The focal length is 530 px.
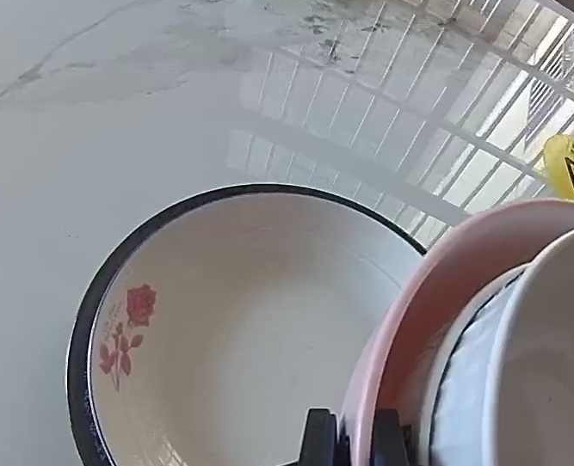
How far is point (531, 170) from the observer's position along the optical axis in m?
0.369

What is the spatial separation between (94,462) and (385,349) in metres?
0.133

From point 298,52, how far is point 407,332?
0.999 ft

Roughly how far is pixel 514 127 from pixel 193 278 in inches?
11.48

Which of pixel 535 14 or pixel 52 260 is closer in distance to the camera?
pixel 52 260

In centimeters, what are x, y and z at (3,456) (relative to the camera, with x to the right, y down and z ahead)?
(-13.3, 9.7, 20.1)

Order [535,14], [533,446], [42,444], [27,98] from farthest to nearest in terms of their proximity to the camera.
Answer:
[535,14], [27,98], [42,444], [533,446]

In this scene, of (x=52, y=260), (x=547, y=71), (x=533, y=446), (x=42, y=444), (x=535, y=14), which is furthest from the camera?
(x=535, y=14)

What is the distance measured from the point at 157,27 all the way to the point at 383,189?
20.7 centimetres

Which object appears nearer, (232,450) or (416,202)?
(232,450)

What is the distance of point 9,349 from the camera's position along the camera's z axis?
227 millimetres

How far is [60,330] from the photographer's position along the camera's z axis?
9.38 inches

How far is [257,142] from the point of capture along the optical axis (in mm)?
323

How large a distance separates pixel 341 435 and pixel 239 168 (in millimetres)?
218

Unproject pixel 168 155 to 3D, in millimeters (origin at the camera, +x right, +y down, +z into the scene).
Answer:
(-70, -46, 305)

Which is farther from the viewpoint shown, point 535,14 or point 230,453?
point 535,14

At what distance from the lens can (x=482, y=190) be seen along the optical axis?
1.128 ft

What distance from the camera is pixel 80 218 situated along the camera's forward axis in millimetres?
272

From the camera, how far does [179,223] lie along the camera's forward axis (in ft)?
0.768

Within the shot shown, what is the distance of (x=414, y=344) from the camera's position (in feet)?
0.397

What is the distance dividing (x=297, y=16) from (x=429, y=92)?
12.4 centimetres

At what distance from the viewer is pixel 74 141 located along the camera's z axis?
11.73 inches

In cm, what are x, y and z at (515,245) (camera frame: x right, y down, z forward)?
(6.3, 0.3, 13.7)
